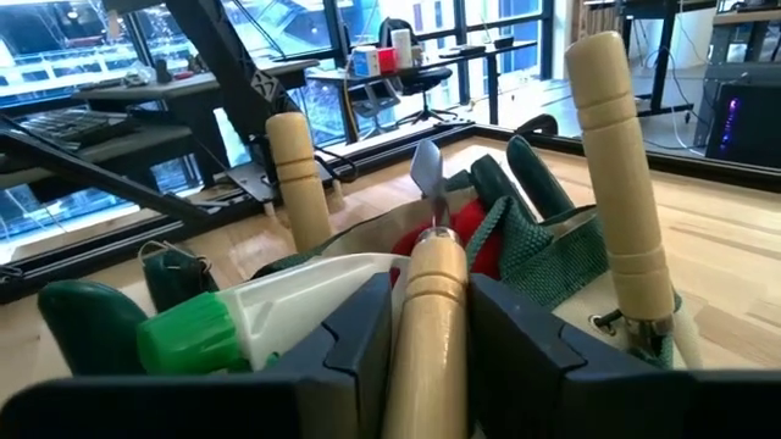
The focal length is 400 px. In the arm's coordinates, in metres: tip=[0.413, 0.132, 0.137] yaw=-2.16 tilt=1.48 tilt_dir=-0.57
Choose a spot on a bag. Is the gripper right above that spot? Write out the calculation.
Bag: pixel (554, 267)
Where the gripper would land: (437, 286)
Offset right in the image ≈ 0.044 m
Offset up in the image ≈ 0.035 m
Image right, in the arm's axes = (cos(yaw), sin(yaw)) = (cos(-2.16), sin(-2.16)) = (-0.556, -0.831)
Image up, in the arm's axes = (-sin(yaw), cos(yaw)) = (0.831, -0.556)
Move = offset right × image right + offset up × image up = 0.044 × (-0.556, -0.831) + 0.035 × (0.831, -0.556) = (0.005, -0.056) m
New position = tip + move = (0.413, 0.132) + (0.005, -0.056) = (0.418, 0.076) m
Distance to move = √(0.005² + (-0.056)²) = 0.056 m
Lined up (within 0.02 m)? 0.056 ≥ 0.02, so no
